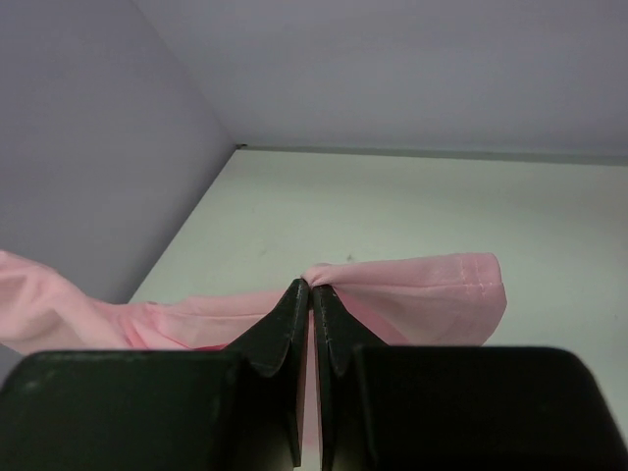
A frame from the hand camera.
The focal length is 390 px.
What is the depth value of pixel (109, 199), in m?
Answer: 0.84 m
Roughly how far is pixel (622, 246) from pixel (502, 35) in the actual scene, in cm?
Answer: 34 cm
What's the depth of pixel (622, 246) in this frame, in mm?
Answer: 522 mm
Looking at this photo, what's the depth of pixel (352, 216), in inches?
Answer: 30 in
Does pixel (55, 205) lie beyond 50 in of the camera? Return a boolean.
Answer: false
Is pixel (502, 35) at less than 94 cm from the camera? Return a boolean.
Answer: true
